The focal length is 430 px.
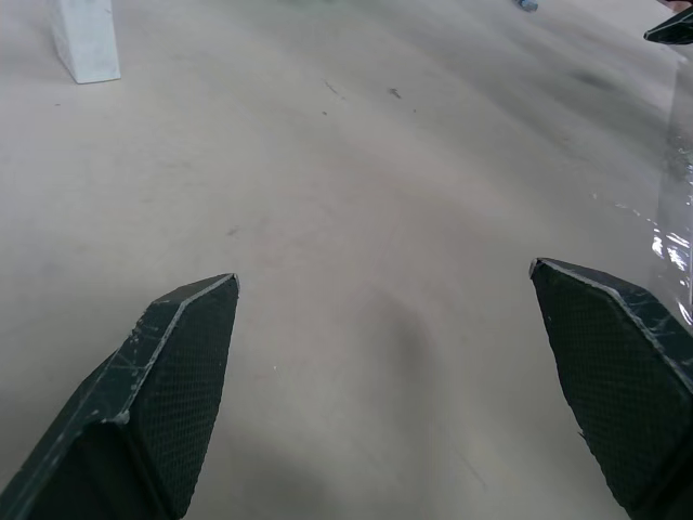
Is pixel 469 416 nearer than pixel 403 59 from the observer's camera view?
Yes

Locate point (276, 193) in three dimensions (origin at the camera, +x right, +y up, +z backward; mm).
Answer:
(-25, 24, -154)

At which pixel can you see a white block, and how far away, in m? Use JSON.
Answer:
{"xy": [88, 38], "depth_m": 0.153}

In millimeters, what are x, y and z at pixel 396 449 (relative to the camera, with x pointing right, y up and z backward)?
(13, -49, -111)

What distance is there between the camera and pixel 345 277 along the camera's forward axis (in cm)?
14.0

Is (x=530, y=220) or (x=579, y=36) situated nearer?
(x=530, y=220)

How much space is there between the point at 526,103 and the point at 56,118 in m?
0.245

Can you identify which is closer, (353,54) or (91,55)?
(91,55)

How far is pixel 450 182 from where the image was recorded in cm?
18.8

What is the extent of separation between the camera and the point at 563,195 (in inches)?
8.26

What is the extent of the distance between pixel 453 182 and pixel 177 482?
0.159 metres

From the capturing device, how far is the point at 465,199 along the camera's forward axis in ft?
0.600

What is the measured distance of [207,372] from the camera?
0.080 metres

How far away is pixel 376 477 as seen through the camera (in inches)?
4.14

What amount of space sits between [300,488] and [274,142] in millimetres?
125

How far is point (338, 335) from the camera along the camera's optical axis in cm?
12.7

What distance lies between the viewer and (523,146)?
228 millimetres

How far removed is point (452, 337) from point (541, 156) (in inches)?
5.52
